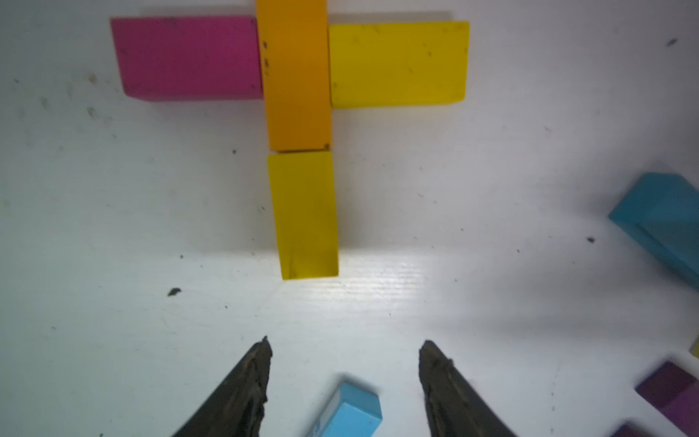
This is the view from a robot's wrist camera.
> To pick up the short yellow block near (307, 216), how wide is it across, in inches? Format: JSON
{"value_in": 1.2}
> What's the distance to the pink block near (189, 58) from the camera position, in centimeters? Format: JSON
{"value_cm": 10.5}
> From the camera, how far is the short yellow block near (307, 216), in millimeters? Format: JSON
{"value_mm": 121}
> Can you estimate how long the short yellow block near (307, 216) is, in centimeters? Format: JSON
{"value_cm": 6.0}
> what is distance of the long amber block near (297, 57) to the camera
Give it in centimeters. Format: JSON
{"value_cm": 10.6}
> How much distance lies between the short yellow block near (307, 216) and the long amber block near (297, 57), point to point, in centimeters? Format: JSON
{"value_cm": 6.6}
